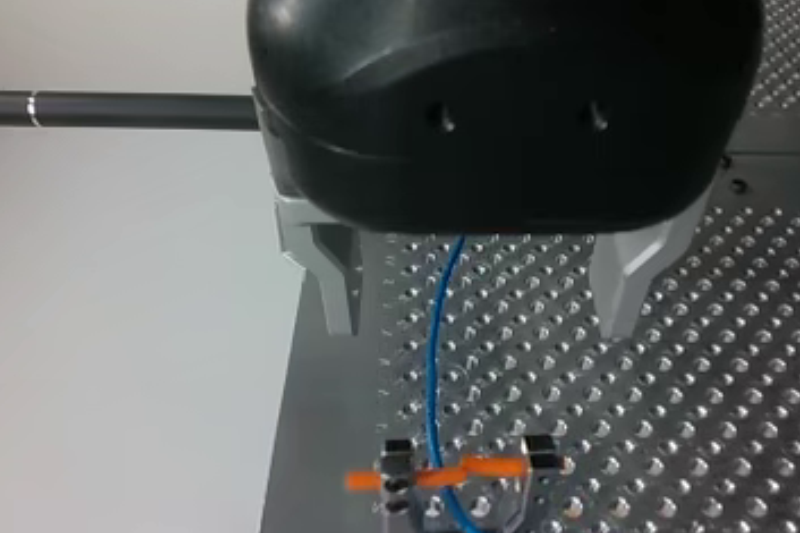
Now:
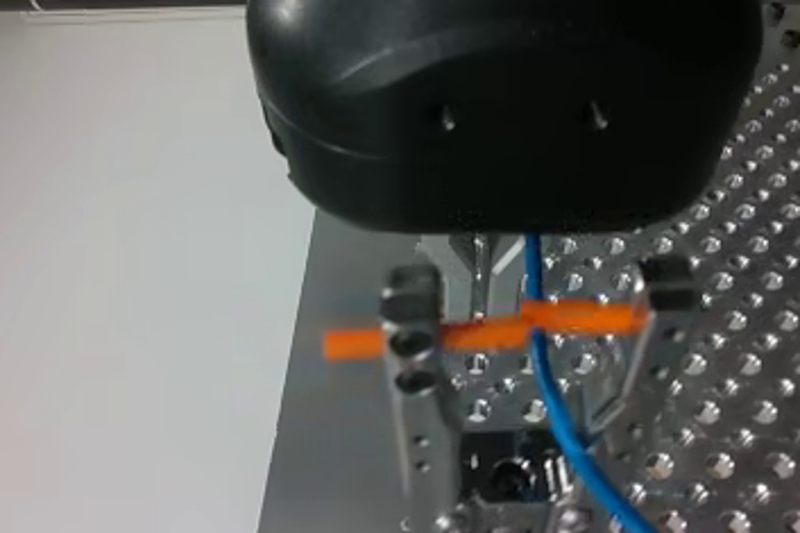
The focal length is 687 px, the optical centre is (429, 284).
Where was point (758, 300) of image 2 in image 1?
[662, 411]
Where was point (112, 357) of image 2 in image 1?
[114, 456]
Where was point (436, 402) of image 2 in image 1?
[409, 517]
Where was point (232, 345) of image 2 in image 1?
[221, 446]
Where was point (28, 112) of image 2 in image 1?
[34, 227]
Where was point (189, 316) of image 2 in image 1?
[182, 419]
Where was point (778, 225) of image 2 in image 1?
[679, 347]
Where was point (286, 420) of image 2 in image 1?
[269, 514]
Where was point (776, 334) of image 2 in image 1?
[675, 440]
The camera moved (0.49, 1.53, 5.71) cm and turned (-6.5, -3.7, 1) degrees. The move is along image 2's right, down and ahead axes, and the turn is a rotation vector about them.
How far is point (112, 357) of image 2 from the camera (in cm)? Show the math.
Match in image 1: (114, 456)
Lens distortion: small
Corrected for the turn = (114, 456) rotated by (6.5, 3.7, -1) degrees = (175, 377)
Disparity in x = 175 - 112 = 63 px
Pixels from centre = 175 - 429 = -254 px
Depth = (focal length * move right - pixels from centre * move ahead) / disparity = (687 * 0.49 - (-254) * 5.71) / 63 = (336.63 - (-1450.34)) / 63 = 1786.97 / 63 = 28.4 cm
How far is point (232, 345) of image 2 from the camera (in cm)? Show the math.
Match in image 1: (221, 446)
Lens distortion: small
Corrected for the turn = (221, 446) rotated by (6.5, 3.7, -1) degrees = (274, 367)
Disparity in x = 274 - 232 = 42 px
Pixels from centre = 274 - 429 = -155 px
Depth = (focal length * move right - pixels from centre * move ahead) / disparity = (687 * 0.49 - (-155) * 5.71) / 42 = (336.63 - (-885.05)) / 42 = 1221.68 / 42 = 29.1 cm
